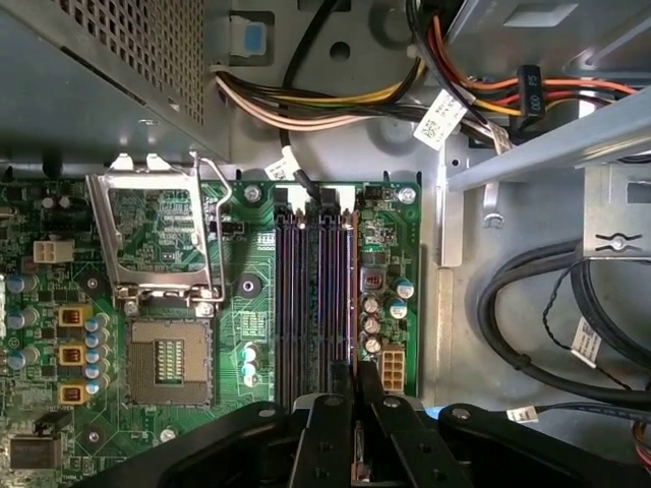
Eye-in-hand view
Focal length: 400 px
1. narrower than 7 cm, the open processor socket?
Yes.
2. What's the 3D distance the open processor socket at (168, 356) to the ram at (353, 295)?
9.3 cm.
